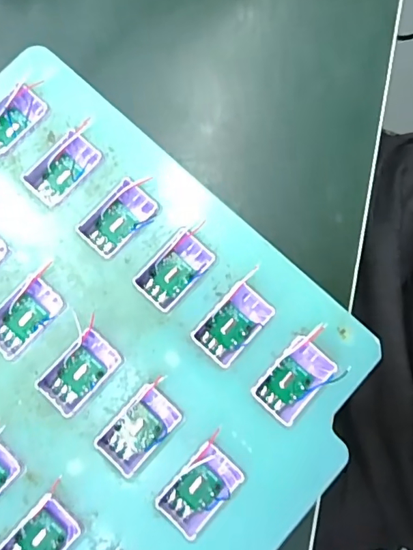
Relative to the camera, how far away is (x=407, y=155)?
0.434 meters

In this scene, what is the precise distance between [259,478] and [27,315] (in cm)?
11.2

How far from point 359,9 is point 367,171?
8.8 centimetres

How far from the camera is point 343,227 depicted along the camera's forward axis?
9.07 inches

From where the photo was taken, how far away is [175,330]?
0.625 feet

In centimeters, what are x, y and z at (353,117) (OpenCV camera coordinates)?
(7.3, -8.0, 24.3)

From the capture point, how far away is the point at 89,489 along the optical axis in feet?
0.589

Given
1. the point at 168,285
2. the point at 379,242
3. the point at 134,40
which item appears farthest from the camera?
the point at 379,242

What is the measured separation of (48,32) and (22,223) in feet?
0.384

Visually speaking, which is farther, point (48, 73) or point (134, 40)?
point (134, 40)

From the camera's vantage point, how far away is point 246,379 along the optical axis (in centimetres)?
19.0

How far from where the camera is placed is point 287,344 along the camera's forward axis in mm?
193

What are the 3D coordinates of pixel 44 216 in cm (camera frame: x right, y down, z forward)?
(-6.8, -2.5, 19.2)

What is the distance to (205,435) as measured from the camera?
0.185 metres

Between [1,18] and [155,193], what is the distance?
14.1 centimetres

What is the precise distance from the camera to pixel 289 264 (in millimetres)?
199

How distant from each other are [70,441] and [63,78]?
0.151m

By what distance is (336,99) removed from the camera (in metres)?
0.245

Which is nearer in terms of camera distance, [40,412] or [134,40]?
[40,412]

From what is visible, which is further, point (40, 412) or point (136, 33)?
point (136, 33)

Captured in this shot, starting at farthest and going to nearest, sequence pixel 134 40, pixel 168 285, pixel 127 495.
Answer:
pixel 134 40
pixel 168 285
pixel 127 495

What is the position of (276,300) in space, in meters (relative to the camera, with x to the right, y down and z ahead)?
(0.028, 0.010, 0.194)

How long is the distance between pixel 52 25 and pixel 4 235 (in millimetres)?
127
